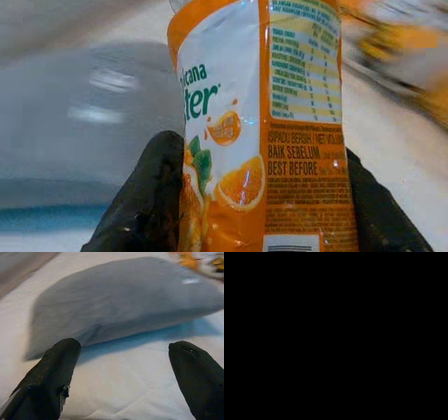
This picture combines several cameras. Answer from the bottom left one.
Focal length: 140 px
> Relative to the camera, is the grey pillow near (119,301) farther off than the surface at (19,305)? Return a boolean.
False
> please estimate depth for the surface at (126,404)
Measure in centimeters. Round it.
Approx. 29 centimeters
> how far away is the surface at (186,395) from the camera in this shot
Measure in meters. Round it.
Approx. 0.08 meters
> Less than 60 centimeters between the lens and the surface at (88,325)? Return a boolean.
True
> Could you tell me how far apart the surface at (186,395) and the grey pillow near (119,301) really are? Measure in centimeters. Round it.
Approx. 22 centimeters
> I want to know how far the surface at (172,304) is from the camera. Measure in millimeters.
Approx. 279 millimeters
